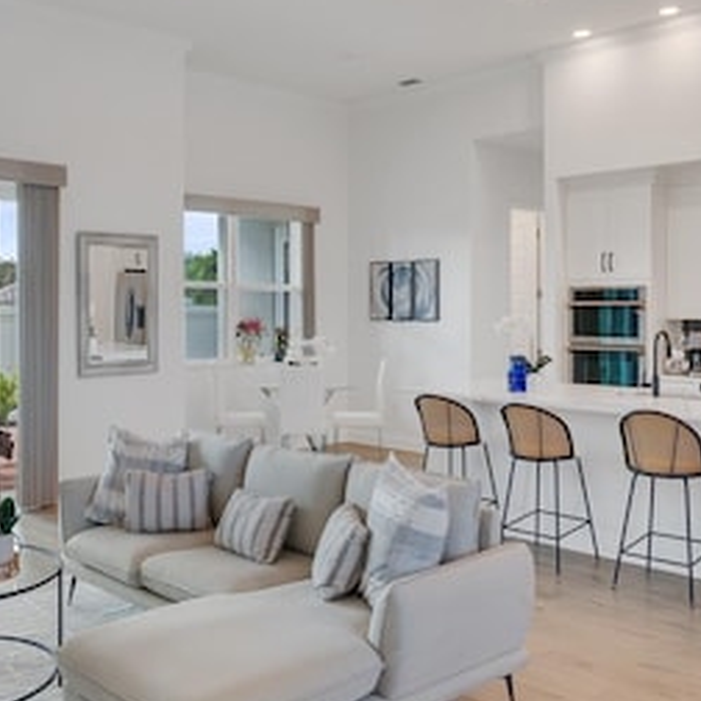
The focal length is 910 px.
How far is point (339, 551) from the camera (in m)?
3.262
